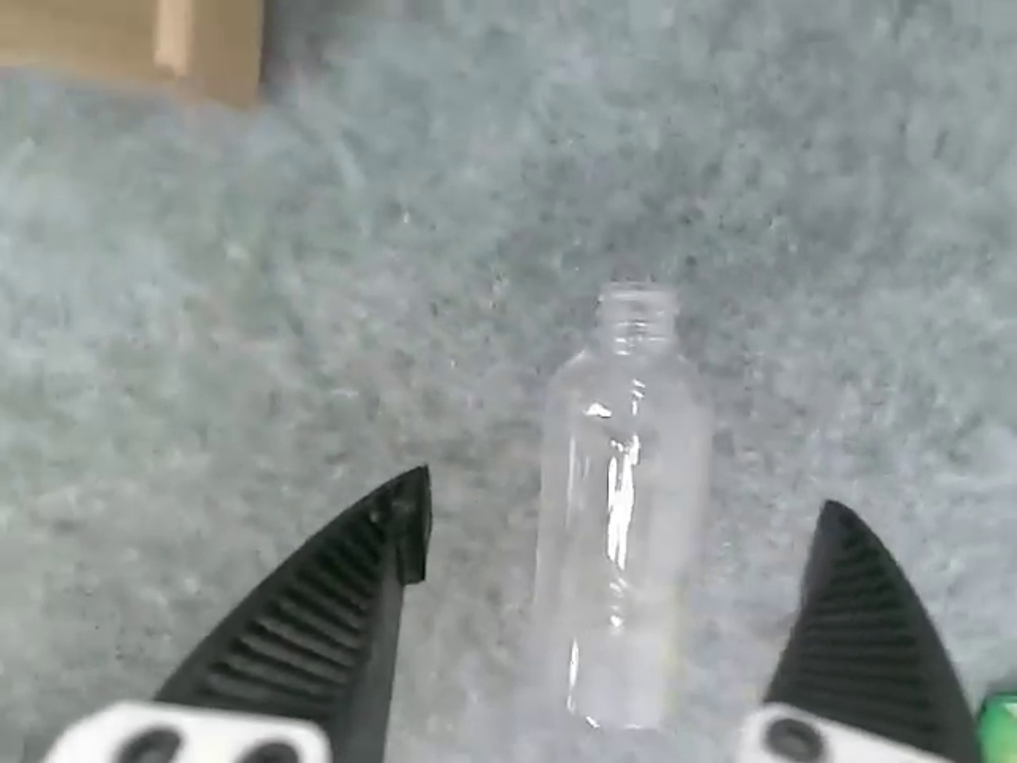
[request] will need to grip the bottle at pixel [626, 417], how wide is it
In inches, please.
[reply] approx. 1.9 inches
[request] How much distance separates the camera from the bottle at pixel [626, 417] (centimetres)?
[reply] approx. 19.9 centimetres
